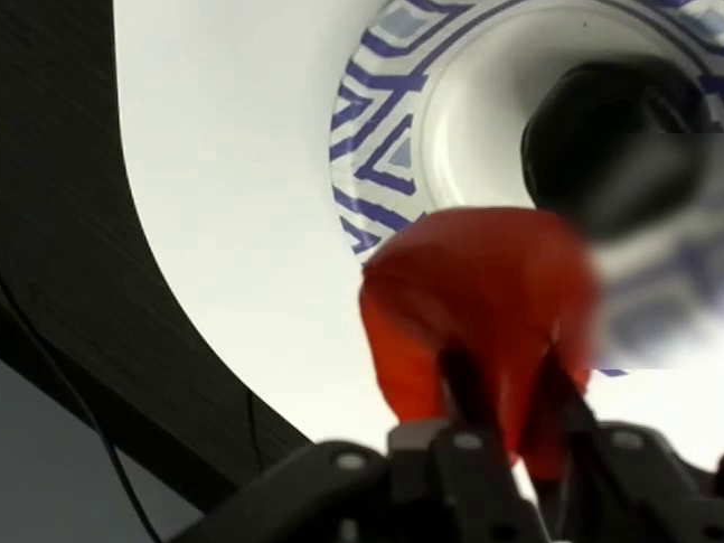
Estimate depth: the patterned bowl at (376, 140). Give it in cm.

29.2 centimetres

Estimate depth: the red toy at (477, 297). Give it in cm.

16.4 centimetres

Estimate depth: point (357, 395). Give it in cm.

38.8 centimetres

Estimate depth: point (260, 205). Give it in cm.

35.8 centimetres

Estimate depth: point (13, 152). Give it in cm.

143.0 centimetres

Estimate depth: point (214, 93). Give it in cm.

34.1 centimetres

